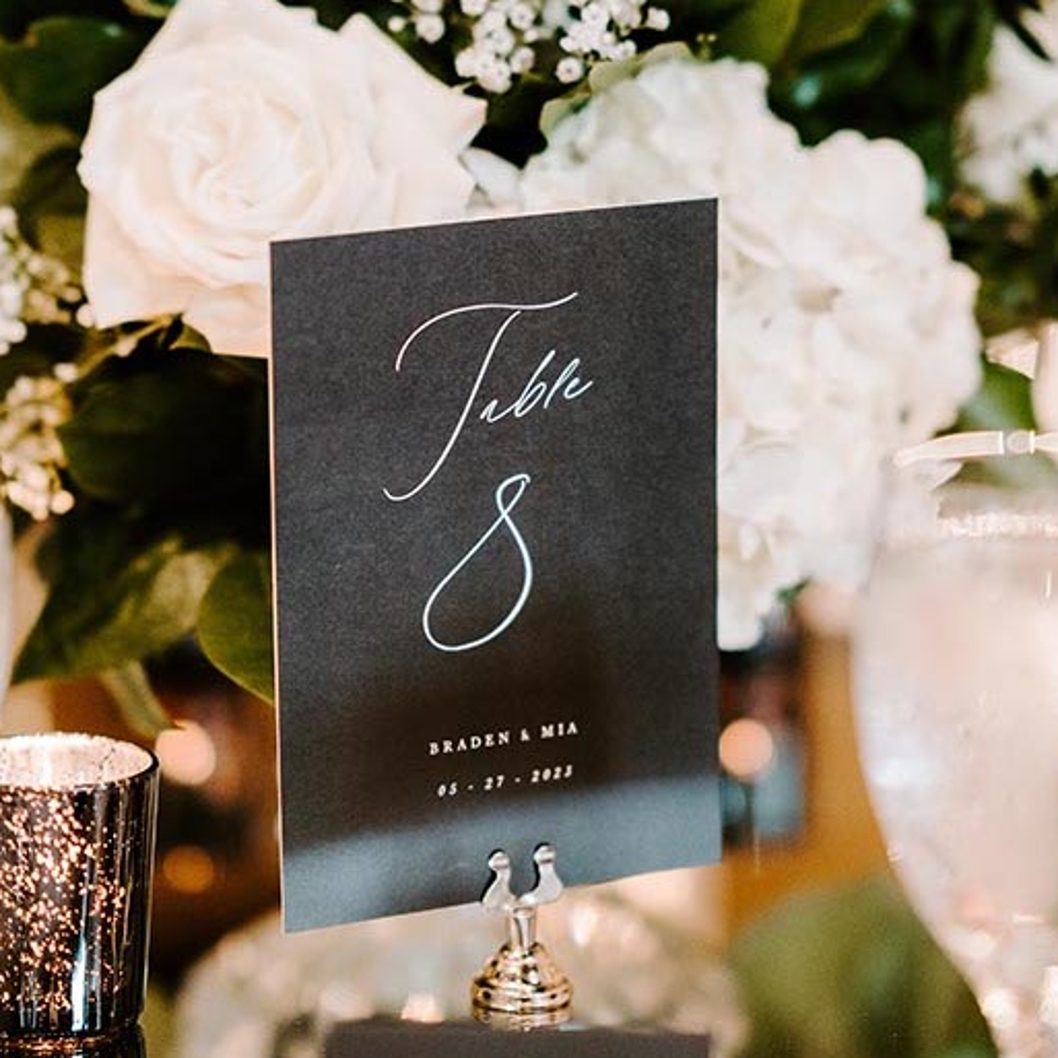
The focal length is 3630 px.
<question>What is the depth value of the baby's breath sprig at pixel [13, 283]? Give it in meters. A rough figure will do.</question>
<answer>The depth is 1.02m.</answer>
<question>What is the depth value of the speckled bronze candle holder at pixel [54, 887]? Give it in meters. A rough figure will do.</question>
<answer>The depth is 0.90m.</answer>
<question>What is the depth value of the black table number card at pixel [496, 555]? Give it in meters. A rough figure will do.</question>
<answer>The depth is 0.89m.</answer>
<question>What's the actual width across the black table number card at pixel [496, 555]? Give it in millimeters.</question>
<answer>106mm</answer>
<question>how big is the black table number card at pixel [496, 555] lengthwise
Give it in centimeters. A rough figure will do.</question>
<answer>I'd put the black table number card at pixel [496, 555] at 17cm.</answer>
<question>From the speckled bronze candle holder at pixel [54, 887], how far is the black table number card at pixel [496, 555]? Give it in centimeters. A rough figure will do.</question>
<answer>Best guess: 14cm.</answer>
